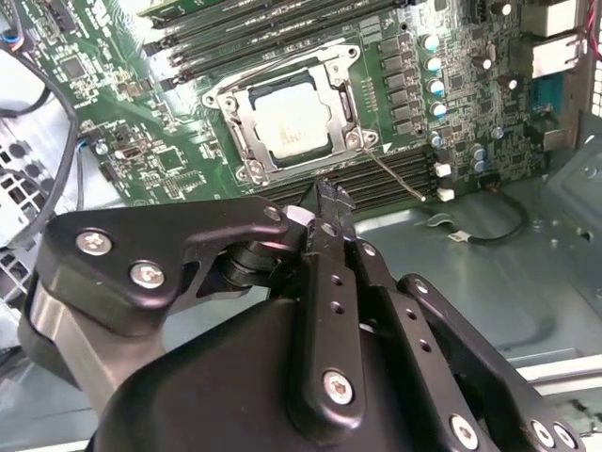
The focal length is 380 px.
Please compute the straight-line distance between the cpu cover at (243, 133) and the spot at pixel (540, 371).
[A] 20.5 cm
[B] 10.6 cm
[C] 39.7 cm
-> [A]
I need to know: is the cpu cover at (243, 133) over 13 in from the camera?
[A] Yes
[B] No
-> [B]
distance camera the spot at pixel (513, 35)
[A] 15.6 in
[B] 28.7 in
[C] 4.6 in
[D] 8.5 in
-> [D]
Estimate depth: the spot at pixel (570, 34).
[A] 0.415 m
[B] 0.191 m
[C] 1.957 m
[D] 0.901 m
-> [B]
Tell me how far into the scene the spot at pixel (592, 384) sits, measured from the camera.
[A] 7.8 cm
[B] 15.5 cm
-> [B]
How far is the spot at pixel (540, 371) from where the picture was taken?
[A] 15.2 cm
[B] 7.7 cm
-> [A]
